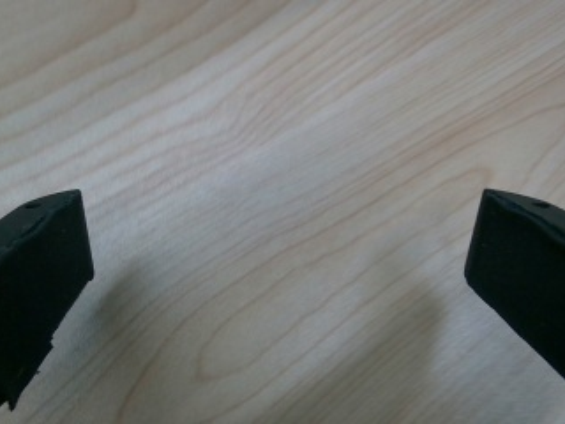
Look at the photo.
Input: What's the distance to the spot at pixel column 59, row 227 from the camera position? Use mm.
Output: Around 72 mm.
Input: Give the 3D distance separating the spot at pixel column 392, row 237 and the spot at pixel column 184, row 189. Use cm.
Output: Roughly 6.2 cm.
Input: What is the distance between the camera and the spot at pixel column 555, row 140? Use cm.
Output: The depth is 13.3 cm.
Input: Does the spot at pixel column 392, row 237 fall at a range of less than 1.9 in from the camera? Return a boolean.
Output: false
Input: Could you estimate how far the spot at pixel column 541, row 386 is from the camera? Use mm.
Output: Somewhere near 101 mm.
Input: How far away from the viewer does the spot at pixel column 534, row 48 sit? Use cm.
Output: Its depth is about 15.0 cm.
